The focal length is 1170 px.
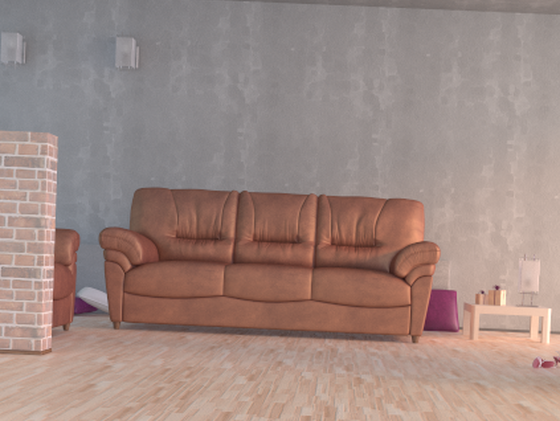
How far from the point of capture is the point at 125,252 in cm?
753

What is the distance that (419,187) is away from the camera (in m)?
9.19

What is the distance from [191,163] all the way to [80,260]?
3.76 feet

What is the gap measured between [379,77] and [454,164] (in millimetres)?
897

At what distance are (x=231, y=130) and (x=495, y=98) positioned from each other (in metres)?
2.07

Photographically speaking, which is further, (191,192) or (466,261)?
(466,261)

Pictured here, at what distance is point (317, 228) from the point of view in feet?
26.9

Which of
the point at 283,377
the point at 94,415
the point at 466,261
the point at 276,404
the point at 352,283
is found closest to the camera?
the point at 94,415

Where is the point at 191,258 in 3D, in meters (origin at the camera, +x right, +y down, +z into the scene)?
(-0.61, 0.33, 8.10)

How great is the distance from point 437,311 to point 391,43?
6.98ft

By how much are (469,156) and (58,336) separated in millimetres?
3844

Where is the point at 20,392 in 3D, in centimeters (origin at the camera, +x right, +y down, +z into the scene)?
(-93, 65, 420)

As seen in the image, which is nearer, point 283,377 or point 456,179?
point 283,377

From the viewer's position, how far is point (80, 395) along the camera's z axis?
419 cm

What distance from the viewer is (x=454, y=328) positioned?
8763 mm

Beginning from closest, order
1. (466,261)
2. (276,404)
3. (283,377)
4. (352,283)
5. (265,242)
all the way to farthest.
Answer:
(276,404)
(283,377)
(352,283)
(265,242)
(466,261)

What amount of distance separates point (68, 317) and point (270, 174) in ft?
8.61

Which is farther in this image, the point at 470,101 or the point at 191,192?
the point at 470,101

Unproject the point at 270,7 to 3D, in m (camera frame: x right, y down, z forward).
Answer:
(-0.07, -1.57, 9.30)

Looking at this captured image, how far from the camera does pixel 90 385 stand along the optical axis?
14.7ft

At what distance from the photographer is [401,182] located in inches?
362

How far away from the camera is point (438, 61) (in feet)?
30.3

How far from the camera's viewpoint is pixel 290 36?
9.29 metres
